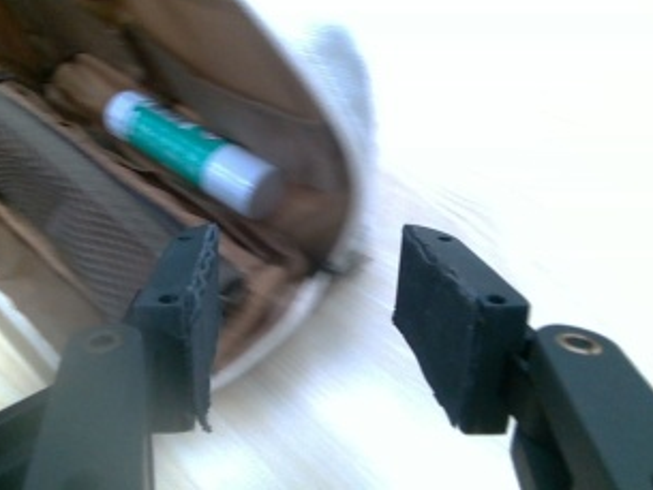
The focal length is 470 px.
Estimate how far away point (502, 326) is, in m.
0.07
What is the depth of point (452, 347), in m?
0.08
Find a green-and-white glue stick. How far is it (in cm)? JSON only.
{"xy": [234, 174], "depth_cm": 16.9}
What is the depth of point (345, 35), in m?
0.12
